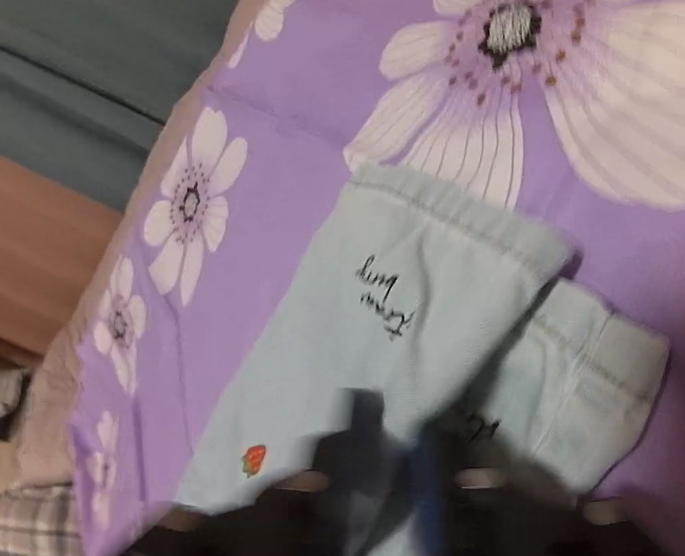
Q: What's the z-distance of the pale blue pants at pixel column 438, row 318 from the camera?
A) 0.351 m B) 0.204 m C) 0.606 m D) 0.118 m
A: D
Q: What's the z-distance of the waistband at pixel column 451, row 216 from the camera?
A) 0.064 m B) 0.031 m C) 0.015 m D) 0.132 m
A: D
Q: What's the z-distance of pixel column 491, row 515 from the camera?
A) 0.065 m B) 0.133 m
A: A
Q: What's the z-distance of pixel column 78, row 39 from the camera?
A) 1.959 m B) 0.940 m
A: B
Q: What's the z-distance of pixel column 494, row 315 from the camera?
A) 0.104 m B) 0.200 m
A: A
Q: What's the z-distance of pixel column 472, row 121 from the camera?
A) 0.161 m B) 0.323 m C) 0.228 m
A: A
